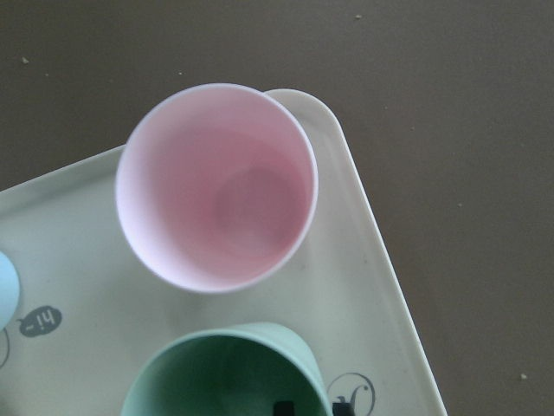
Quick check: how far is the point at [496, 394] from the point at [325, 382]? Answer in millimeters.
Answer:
~86 mm.
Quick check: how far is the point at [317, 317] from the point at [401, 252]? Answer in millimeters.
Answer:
~58 mm.
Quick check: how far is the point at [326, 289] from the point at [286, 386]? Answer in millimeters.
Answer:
~56 mm.
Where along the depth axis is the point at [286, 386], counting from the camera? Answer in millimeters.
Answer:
~214 mm.
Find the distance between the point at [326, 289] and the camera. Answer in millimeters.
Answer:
~219 mm.
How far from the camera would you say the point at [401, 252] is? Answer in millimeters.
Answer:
~217 mm.
